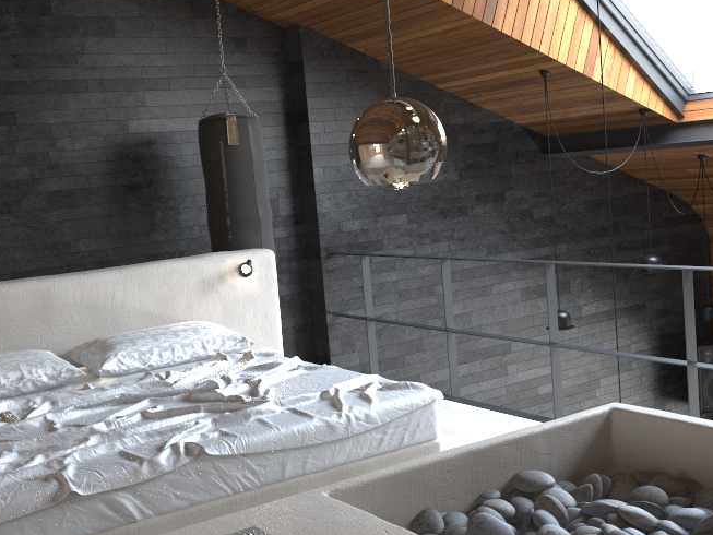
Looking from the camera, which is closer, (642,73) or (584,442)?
(584,442)

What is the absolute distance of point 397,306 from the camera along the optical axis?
7803 millimetres

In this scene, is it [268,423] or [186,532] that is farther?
[268,423]

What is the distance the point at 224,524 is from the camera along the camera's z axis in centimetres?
265

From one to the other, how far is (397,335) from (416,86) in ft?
6.60

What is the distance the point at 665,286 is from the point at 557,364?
4465 mm

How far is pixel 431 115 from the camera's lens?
55.8 inches

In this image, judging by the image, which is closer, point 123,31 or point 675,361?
point 675,361

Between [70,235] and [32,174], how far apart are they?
472mm

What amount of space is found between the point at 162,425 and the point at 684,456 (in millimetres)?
1851

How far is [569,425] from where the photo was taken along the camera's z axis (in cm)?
341

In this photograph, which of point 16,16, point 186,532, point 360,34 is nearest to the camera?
point 186,532

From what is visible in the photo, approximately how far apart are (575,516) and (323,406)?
1.08 metres

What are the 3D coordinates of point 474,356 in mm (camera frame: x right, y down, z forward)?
(1004, 759, 8272)

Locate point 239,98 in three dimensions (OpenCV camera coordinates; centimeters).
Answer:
(-87, -125, 717)

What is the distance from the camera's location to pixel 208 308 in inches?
213

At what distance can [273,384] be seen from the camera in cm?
417

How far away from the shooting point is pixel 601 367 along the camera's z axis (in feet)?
30.0

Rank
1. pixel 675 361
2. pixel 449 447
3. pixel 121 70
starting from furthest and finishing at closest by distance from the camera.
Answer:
pixel 121 70
pixel 449 447
pixel 675 361

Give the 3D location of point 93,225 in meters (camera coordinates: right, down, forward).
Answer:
(-1.79, -0.29, 6.55)

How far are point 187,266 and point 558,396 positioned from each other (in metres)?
2.24

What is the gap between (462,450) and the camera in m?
3.16

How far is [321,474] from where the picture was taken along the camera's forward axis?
3.53 meters
